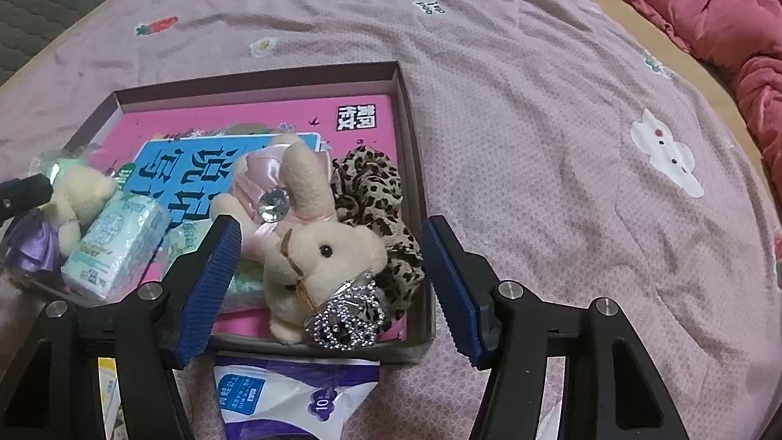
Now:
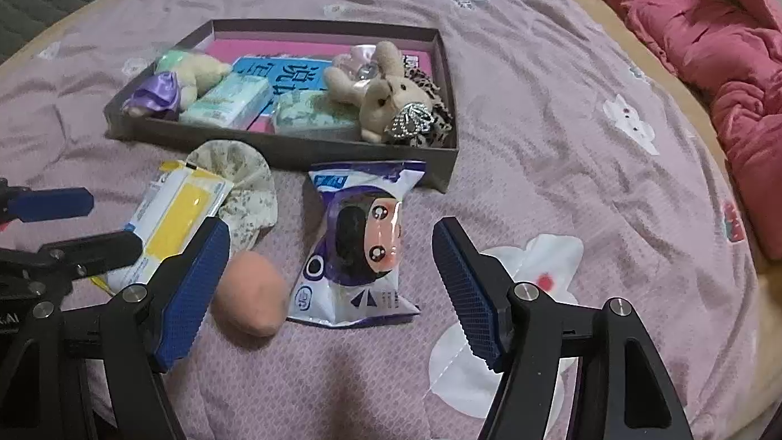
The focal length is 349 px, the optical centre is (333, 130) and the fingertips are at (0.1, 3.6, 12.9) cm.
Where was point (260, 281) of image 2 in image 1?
out of view
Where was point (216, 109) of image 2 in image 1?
[93, 265]
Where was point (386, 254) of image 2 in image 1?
out of view
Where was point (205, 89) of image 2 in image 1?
[87, 223]
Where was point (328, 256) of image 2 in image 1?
out of view
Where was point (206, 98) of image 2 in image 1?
[85, 243]
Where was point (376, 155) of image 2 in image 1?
[299, 353]
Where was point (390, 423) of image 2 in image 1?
out of view
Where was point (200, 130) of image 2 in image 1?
[78, 303]
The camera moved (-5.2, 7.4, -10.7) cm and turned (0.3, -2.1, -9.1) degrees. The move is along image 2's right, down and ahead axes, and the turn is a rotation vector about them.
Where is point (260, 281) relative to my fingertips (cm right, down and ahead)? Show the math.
Match in image 1: out of view, so can't triangulate
Depth by eye ≈ 16.1 cm
Right of the camera ≈ -3.7 cm
Down from the camera ≈ 7.6 cm
Offset = (right, down, depth) - fingertips = (-3.7, 7.6, 16.1) - (0.1, 3.6, 12.9) = (-3.8, 4.0, 3.2) cm
If I closed now, would that point be between the fingertips? no
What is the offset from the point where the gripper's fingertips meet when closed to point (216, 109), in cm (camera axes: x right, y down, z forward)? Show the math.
Match in image 1: (93, 265)
Lens distortion: too large to triangulate
Depth by eye ≈ 27.0 cm
Right of the camera ≈ -9.5 cm
Down from the camera ≈ -1.7 cm
Offset = (right, down, depth) - fingertips = (-9.5, -1.7, 27.0) - (0.1, 3.6, 12.9) = (-9.6, -5.3, 14.1) cm
If I closed now, would that point be between the fingertips? no
